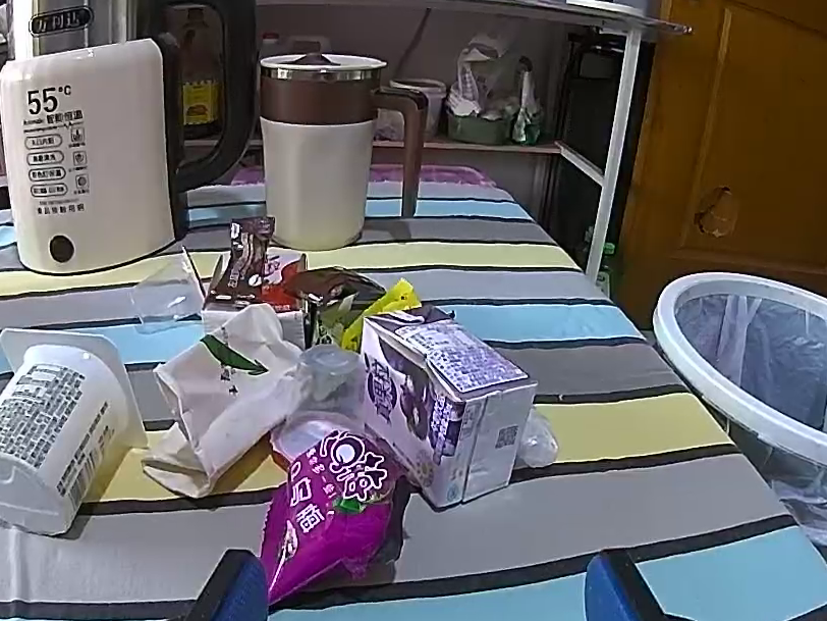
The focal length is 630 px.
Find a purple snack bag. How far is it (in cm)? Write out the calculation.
Pixel: (333, 503)
Edge pixels: (284, 597), (371, 441)
Apparent span = sqrt((371 - 284)^2 + (597 - 441)^2) = 179 px
Actual span ≈ 5.9 cm
Depth = focal length * actual span / apparent span = 630 * 5.9 / 179 = 20.8 cm
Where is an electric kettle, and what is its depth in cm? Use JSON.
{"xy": [90, 98], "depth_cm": 33.7}
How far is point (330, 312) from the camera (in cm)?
32.7
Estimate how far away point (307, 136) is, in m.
0.393
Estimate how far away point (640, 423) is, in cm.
30.6
